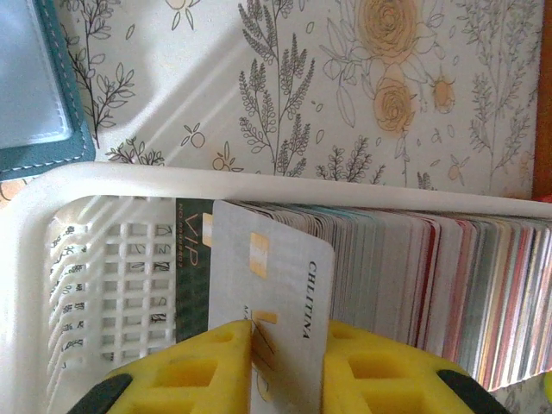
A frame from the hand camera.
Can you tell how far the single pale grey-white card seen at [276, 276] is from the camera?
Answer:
79 millimeters
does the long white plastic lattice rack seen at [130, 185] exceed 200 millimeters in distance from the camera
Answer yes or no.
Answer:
no
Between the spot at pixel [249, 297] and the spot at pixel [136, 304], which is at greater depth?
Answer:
the spot at pixel [136, 304]
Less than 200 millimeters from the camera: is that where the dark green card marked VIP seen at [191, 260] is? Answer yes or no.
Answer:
yes
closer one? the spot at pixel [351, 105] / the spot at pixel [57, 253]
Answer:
the spot at pixel [57, 253]
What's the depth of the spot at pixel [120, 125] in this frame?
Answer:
121 millimeters
